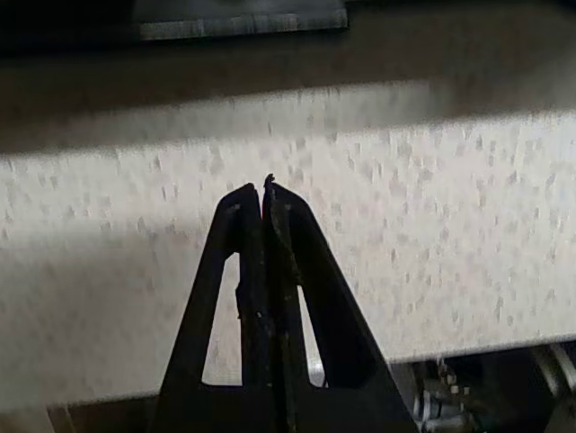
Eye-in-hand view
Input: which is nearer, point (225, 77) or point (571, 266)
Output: Point (225, 77).
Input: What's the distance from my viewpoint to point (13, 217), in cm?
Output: About 17.0 centimeters.
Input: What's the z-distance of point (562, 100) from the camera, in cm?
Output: About 18.9 centimeters.
